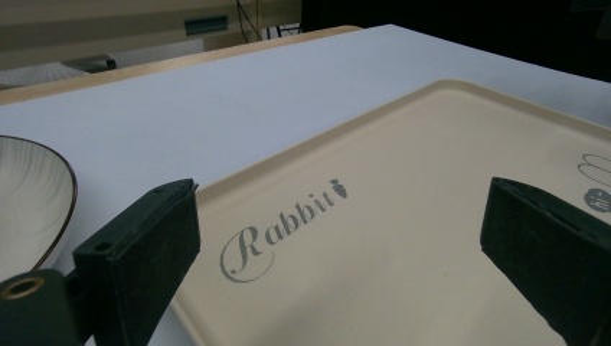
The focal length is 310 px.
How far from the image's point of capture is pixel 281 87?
0.354 meters

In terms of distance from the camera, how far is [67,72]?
1481 millimetres

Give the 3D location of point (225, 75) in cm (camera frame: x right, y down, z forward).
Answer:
(-9.5, -11.5, 36.9)

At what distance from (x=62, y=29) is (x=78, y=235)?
1.253 m

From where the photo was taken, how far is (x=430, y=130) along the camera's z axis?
29.5cm

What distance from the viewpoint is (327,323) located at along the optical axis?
14.5 centimetres

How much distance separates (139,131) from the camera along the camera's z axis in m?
0.264

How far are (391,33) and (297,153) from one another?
435 millimetres

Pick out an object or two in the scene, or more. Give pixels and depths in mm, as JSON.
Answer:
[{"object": "tray", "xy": [404, 216], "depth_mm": 203}, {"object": "bowl", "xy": [29, 195], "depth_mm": 184}]

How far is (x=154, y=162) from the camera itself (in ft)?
0.770

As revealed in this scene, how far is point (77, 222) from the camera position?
185 mm

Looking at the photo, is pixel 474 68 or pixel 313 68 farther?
pixel 474 68

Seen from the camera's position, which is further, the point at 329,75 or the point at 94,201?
the point at 329,75

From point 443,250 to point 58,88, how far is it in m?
0.433

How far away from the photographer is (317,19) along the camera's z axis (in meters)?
1.410

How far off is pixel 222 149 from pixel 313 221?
0.105m

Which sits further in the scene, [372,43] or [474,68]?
[372,43]

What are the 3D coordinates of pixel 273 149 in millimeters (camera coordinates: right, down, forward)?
(-27, -20, 257)
